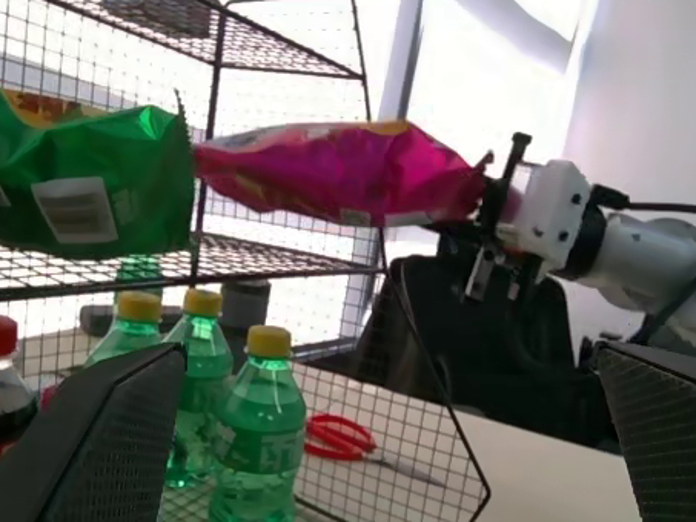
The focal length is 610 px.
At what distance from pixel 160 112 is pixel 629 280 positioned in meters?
0.301

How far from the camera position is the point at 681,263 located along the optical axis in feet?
1.205

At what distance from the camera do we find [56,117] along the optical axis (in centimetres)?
21.2

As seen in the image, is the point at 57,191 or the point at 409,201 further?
the point at 409,201

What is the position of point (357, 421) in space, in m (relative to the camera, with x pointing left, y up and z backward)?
(-0.010, -0.187, -0.689)

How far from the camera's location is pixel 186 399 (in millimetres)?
449

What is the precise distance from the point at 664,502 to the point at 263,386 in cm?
32.2

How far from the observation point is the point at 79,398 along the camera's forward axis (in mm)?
72

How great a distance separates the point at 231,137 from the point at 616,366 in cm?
28.4

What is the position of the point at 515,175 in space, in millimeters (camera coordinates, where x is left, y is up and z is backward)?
(-100, 51, -369)

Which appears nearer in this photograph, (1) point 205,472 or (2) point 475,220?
(2) point 475,220

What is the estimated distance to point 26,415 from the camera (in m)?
0.317

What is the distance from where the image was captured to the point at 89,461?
0.208ft

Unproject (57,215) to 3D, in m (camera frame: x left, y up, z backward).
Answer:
(0.099, 0.015, -0.205)

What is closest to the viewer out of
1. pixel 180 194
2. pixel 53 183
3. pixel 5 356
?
pixel 53 183

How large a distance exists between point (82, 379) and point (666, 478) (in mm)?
79

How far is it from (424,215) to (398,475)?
0.322 meters

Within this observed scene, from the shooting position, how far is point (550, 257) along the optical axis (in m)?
0.357

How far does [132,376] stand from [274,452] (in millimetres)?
321

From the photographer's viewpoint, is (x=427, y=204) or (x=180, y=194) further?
(x=427, y=204)

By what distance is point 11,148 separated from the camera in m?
0.186

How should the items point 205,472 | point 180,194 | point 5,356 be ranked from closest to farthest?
1. point 180,194
2. point 5,356
3. point 205,472

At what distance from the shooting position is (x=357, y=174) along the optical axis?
0.333 m
